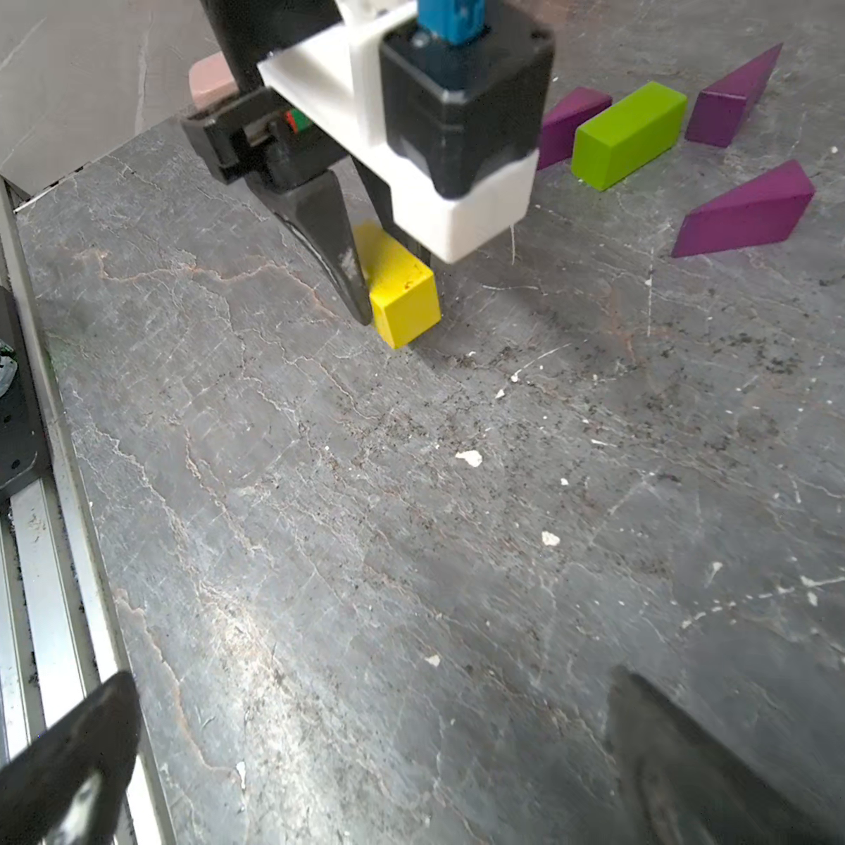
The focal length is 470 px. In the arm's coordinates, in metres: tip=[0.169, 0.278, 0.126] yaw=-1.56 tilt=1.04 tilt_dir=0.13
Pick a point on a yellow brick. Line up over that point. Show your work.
Yellow brick: at (401, 279)
Where the gripper would land: (441, 718)
Gap right in the picture ≈ -0.002 m
Gap up in the picture ≈ 0.163 m
Picture right, in the arm's axes = (cos(yaw), sin(yaw)) = (cos(-1.56), sin(-1.56)) = (0.011, -1.000)
Picture up, in the arm's axes = (-sin(yaw), cos(yaw)) = (1.000, 0.011)
Move = gap right * picture right + gap up * picture up = -0.002 * (0.011, -1.000) + 0.163 * (1.000, 0.011) = (0.163, 0.004) m
Goal = tip + move = (0.169, 0.278) + (0.163, 0.004) = (0.332, 0.282) m
Length of the move = sqrt(0.163^2 + 0.004^2) = 0.163 m
Lined up to begin with (within 0.02 m)? 0.163 >= 0.02, so no
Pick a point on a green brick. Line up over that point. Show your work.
Green brick: at (630, 133)
Where the gripper would land: (441, 718)
Gap right in the picture ≈ 0.135 m
Gap up in the picture ≈ 0.284 m
Picture right, in the arm's axes = (cos(yaw), sin(yaw)) = (cos(-1.56), sin(-1.56)) = (0.011, -1.000)
Picture up, in the arm's axes = (-sin(yaw), cos(yaw)) = (1.000, 0.011)
Move = gap right * picture right + gap up * picture up = 0.135 * (0.011, -1.000) + 0.284 * (1.000, 0.011) = (0.285, -0.132) m
Goal = tip + move = (0.169, 0.278) + (0.285, -0.132) = (0.454, 0.146) m
Length of the move = sqrt(0.285^2 + (-0.132)^2) = 0.314 m
Lined up to begin with (within 0.02 m)? 0.314 >= 0.02, so no
